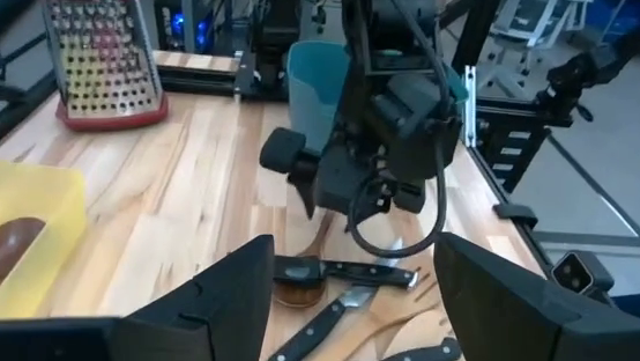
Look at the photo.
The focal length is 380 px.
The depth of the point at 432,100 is thirty centimetres.
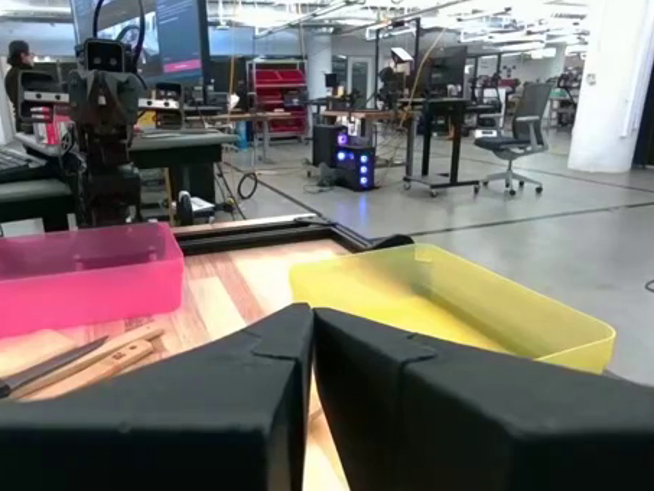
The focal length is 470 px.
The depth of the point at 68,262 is sixty-five centimetres.
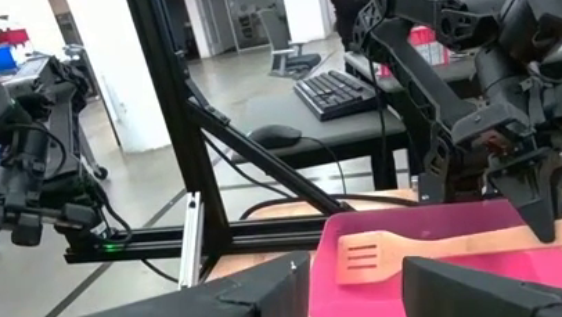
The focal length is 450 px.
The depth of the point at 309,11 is five hundred twenty-six centimetres.
